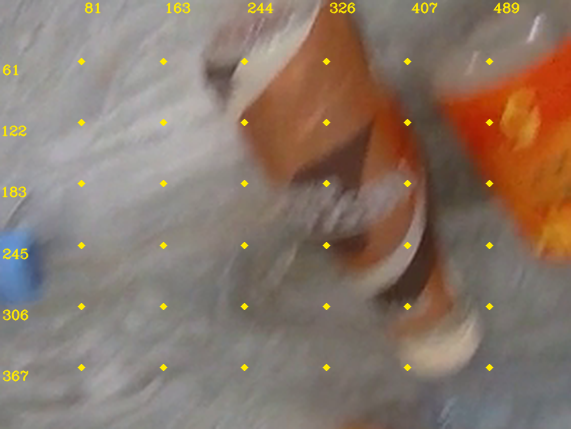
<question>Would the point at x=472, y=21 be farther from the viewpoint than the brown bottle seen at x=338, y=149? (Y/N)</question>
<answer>Y</answer>
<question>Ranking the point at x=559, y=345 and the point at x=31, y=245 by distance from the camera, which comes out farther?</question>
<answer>the point at x=559, y=345</answer>
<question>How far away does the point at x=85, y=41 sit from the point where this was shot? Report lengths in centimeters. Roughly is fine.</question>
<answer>32 cm</answer>
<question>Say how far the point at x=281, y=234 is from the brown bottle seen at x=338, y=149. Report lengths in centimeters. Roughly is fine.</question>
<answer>8 cm</answer>
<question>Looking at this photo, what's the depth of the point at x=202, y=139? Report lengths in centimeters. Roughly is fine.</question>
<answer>34 cm</answer>
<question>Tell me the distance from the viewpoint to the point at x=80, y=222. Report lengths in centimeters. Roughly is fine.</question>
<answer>35 cm</answer>
